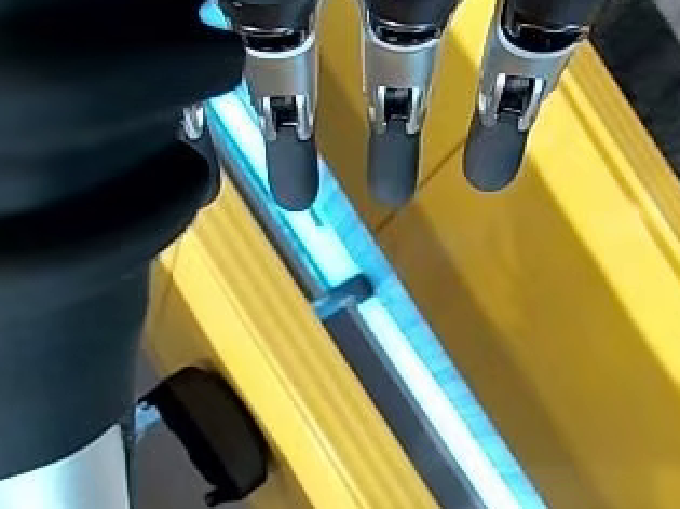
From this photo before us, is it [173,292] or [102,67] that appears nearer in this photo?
[102,67]

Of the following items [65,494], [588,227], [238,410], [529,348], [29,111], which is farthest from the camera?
[529,348]

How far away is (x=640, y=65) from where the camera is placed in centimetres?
74.7

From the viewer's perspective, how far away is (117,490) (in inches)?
3.07

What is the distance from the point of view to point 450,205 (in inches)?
30.98

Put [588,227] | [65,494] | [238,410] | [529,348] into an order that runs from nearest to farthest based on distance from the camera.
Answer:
[65,494] → [238,410] → [588,227] → [529,348]

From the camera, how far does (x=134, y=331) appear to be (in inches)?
2.85

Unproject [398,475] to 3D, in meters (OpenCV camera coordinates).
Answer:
(0.036, 0.137, 0.410)

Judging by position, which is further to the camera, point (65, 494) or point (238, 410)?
point (238, 410)

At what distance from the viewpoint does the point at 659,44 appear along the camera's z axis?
0.721m

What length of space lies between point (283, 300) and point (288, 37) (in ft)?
0.938

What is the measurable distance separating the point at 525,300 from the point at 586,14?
65.2cm

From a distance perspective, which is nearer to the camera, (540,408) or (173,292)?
(173,292)

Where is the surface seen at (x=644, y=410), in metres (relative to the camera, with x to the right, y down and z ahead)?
(0.305, 0.157, 0.664)

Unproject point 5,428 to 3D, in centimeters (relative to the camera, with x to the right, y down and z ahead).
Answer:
(-3.2, 1.7, 6.5)

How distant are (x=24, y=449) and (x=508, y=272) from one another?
717mm

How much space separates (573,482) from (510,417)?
109mm

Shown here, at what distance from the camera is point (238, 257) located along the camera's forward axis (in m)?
0.418

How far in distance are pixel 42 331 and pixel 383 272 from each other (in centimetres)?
94.3

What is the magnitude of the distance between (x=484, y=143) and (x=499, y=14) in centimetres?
4.1

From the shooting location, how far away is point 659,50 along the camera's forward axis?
2.377ft

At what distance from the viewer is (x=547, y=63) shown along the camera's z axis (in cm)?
14.0

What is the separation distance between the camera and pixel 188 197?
0.224 feet
